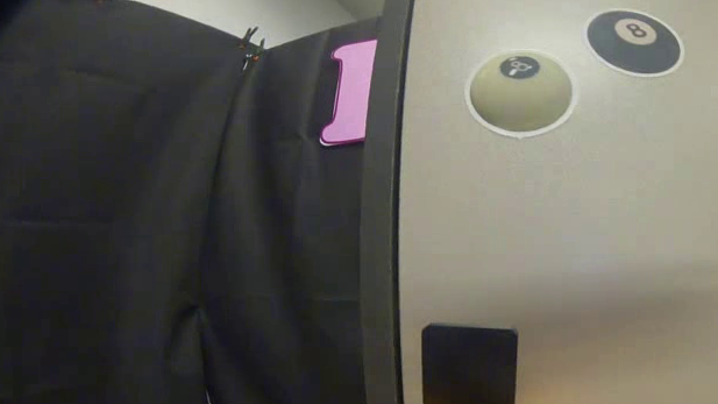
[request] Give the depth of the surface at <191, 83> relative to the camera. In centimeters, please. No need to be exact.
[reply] 113
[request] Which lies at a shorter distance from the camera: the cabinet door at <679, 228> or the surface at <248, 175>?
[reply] cabinet door at <679, 228>
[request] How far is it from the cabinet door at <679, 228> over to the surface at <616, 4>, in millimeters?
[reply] 135
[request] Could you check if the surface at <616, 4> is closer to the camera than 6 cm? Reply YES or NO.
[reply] NO.
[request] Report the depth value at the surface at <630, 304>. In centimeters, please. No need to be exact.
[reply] 10
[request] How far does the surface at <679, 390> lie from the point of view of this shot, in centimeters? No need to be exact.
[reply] 8
